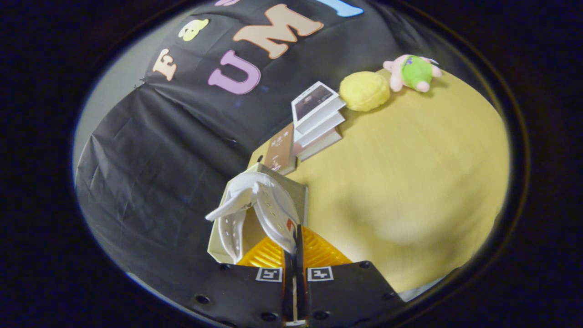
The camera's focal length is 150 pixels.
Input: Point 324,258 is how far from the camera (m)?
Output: 0.088 m
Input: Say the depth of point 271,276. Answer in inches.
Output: 2.4 in
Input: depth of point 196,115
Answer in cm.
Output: 85.0 cm
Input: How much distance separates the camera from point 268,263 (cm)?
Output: 8.2 cm
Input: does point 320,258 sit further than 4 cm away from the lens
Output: yes
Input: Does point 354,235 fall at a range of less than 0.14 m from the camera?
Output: no
